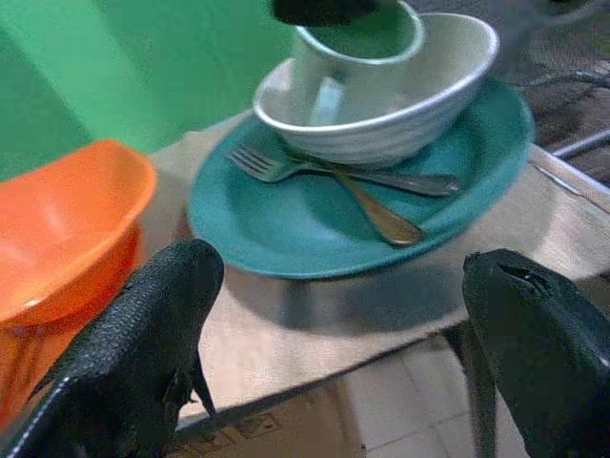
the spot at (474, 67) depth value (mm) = 214
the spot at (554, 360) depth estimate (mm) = 64
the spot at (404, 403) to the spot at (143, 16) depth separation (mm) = 426
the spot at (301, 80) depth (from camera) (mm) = 224
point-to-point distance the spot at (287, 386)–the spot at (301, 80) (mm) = 165
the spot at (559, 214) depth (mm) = 194
